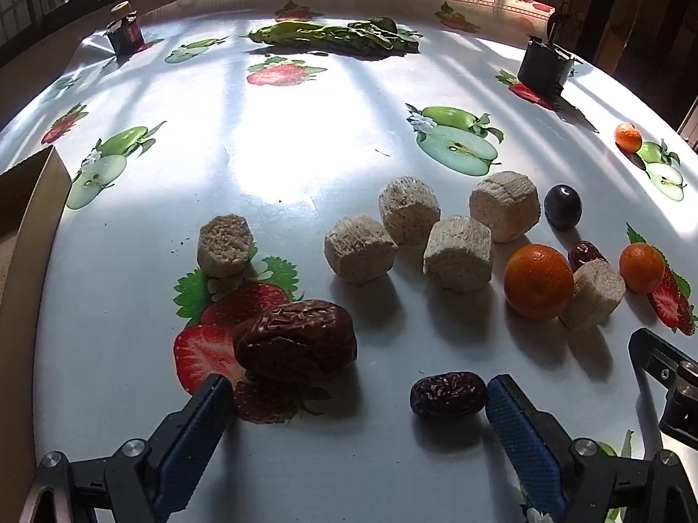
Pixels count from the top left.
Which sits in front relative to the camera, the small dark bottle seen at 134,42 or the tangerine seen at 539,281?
the tangerine
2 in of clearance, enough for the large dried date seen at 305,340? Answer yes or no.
yes
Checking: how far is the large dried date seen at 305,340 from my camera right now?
approx. 4.1 in
